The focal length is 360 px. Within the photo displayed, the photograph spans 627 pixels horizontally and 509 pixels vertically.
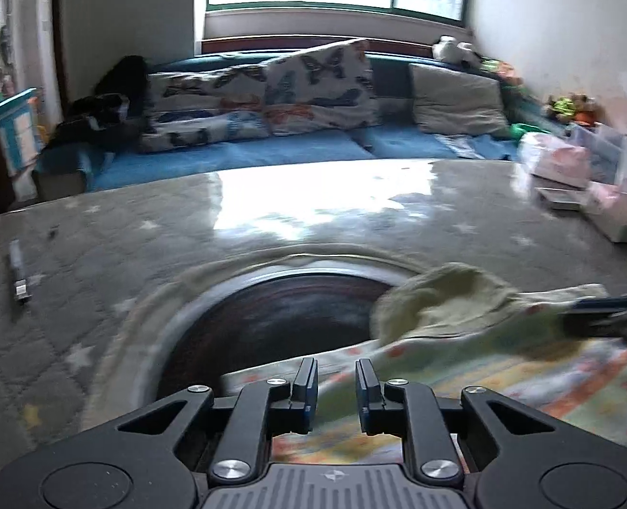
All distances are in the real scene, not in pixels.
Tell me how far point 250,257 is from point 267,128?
1.428m

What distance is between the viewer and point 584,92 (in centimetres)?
150.4

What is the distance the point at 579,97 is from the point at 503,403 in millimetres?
2227

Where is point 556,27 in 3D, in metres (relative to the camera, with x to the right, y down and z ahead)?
(1.503, -1.509, 1.549)

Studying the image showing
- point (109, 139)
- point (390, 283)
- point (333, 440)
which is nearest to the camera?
point (333, 440)

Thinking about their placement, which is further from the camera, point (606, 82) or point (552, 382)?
point (606, 82)

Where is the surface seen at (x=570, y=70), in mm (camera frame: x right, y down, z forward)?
(1538, -1177, 1560)

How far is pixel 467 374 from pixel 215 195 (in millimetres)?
336

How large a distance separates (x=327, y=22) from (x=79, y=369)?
8.694 ft

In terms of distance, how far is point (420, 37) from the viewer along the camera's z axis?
2.345 metres

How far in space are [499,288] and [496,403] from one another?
19.4 centimetres

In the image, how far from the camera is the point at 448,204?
409mm

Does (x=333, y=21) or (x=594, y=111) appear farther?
(x=333, y=21)

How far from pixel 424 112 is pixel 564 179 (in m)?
1.491

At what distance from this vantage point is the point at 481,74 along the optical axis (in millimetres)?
1915

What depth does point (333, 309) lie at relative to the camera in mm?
271

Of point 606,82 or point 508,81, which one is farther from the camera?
point 508,81

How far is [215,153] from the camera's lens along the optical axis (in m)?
1.386

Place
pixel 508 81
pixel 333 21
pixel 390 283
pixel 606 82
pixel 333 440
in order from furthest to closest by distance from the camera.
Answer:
pixel 333 21 → pixel 508 81 → pixel 606 82 → pixel 390 283 → pixel 333 440

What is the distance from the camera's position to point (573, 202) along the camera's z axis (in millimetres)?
424

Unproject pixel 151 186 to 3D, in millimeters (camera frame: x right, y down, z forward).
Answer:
(-216, -93, 439)

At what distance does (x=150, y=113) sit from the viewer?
1.519 meters

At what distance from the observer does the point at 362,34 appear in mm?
2267
